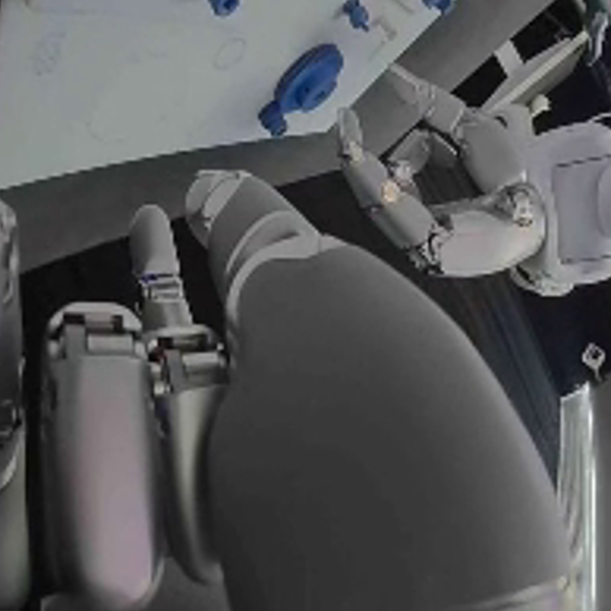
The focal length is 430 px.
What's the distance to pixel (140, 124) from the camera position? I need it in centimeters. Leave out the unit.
23.2
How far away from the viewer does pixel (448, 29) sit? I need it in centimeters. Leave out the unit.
45.6
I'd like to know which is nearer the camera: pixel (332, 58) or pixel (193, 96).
pixel (193, 96)
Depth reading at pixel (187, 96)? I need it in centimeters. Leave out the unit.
24.1
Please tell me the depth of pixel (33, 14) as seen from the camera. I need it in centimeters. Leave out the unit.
12.1
